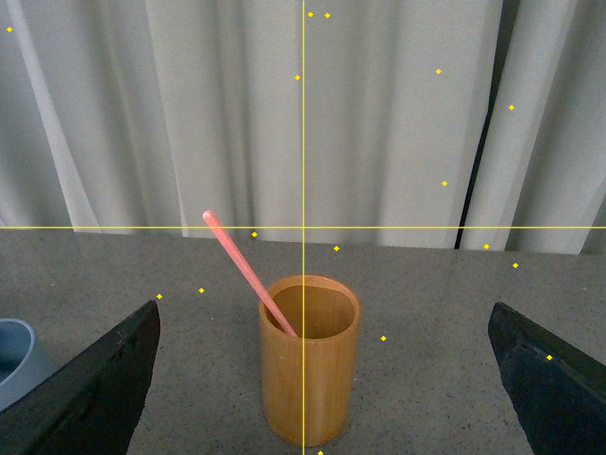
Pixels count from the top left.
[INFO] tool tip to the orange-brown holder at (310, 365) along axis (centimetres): 13
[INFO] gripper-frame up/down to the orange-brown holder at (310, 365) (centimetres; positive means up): -17
